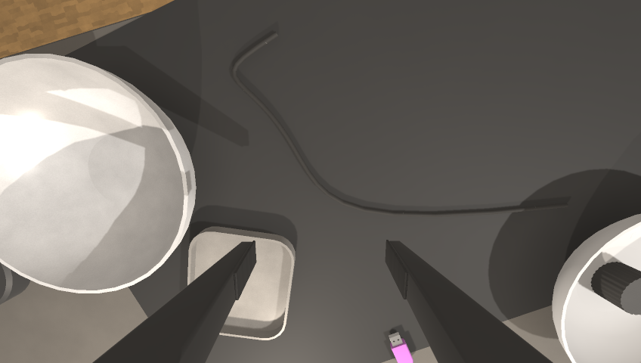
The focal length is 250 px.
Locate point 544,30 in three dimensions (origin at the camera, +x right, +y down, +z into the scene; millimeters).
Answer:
(199, -134, 226)

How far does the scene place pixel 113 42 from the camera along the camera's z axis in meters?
0.231

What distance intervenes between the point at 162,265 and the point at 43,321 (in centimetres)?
16.5

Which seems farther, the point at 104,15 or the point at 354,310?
the point at 104,15

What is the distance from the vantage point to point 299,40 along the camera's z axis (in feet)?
0.752

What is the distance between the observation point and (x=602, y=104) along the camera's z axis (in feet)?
0.785

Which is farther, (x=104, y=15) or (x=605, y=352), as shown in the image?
(x=104, y=15)

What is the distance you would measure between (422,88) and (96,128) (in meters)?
0.309

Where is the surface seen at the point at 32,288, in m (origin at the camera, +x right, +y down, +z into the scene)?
(-0.322, 0.120, 0.285)

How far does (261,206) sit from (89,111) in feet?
0.580

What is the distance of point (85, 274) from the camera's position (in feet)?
0.738

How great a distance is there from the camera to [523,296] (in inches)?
11.10

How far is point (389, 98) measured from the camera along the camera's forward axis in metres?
0.239

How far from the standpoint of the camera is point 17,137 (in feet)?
0.719

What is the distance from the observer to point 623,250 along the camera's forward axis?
0.265m

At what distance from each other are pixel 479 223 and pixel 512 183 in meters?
0.051

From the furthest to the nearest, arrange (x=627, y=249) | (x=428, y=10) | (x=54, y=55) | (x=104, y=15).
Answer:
(x=104, y=15)
(x=627, y=249)
(x=428, y=10)
(x=54, y=55)
